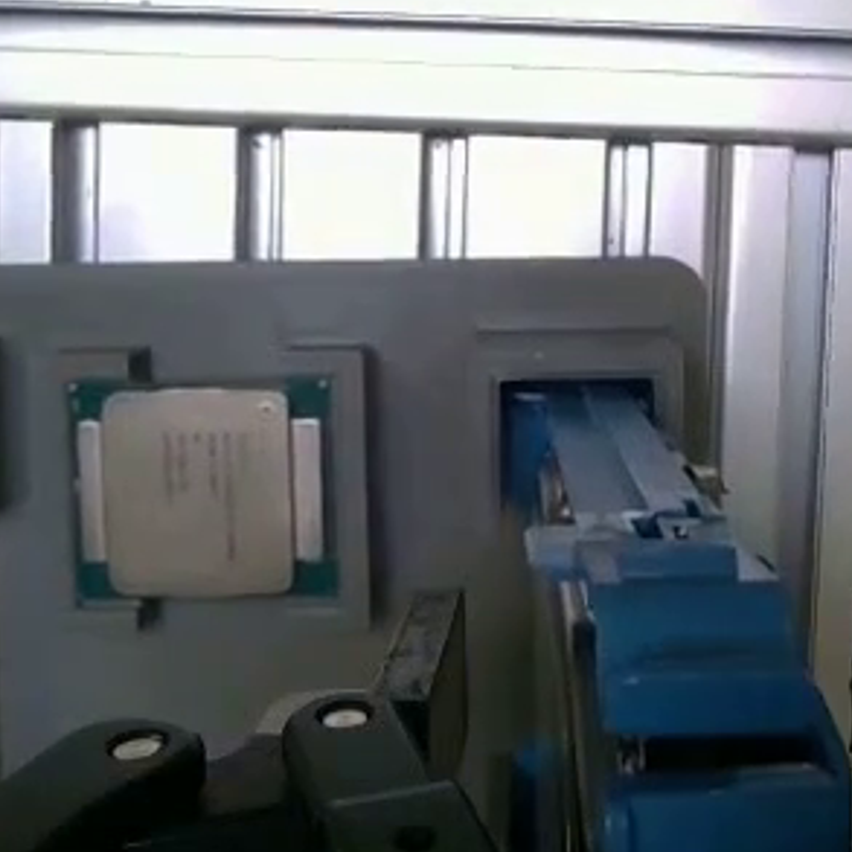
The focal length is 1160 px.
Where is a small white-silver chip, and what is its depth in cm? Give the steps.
Pixel: (193, 457)
Edge pixels: (192, 387), (200, 597)
Apparent size = √((200 − 192)² + (597 − 387)²) = 210 px
Physical size ≈ 4.3 cm
Depth = focal length × physical size ÷ apparent size = 1160 × 4.3 ÷ 210 = 23.8 cm
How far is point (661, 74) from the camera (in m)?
0.253
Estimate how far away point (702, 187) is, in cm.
25.4
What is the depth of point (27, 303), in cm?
24.0
